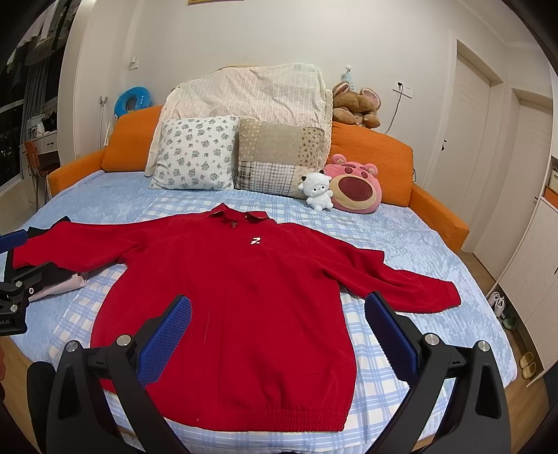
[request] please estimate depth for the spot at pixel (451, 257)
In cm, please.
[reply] 71.7 cm
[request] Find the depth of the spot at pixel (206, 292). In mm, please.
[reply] 414 mm
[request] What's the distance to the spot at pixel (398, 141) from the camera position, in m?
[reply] 1.066 m
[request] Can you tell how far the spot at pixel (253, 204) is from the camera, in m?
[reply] 0.890 m
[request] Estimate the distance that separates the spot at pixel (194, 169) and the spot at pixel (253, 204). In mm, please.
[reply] 320 mm
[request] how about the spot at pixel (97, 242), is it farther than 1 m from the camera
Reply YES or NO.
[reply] NO
